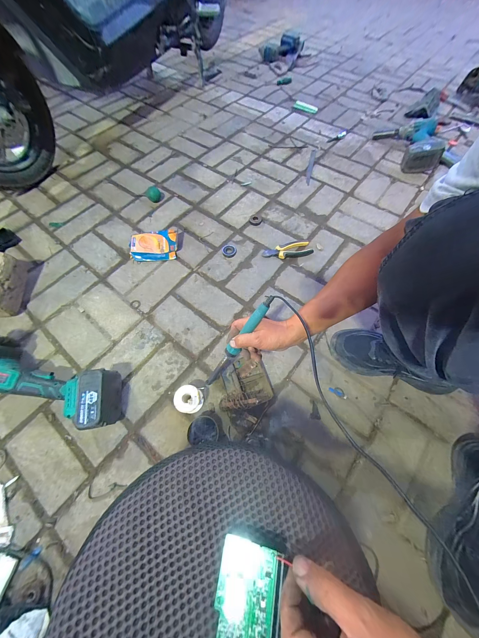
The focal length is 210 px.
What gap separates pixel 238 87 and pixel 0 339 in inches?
58.92

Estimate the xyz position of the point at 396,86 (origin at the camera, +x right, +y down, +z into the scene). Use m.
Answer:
(0.833, -1.228, 1.134)

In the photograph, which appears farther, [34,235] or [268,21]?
[268,21]

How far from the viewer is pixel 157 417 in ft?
1.562

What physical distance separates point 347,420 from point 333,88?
1.580 meters

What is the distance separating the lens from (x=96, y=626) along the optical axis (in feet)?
0.633

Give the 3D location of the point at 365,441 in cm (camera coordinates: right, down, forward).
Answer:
(26.5, 25.8, 44.6)

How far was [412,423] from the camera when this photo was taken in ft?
1.511

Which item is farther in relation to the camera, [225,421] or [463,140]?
[463,140]

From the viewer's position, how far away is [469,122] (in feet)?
3.228

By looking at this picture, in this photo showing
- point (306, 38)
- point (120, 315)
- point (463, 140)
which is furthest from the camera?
point (306, 38)

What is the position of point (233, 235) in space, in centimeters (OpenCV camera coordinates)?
(-2.1, -27.2, 70.1)

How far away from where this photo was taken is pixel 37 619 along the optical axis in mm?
334

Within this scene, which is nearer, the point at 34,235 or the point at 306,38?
the point at 34,235

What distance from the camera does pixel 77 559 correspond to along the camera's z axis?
218 mm

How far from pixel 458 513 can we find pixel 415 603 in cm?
16.1

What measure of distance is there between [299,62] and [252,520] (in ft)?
6.507

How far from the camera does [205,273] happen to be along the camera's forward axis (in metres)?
0.638

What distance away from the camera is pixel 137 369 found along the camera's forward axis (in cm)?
52.2

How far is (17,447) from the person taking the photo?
44.9cm

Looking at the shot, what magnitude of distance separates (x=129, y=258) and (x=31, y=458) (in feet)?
1.760

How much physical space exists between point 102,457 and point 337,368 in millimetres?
555

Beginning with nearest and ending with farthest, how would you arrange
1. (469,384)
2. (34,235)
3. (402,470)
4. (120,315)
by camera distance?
(469,384) < (402,470) < (120,315) < (34,235)
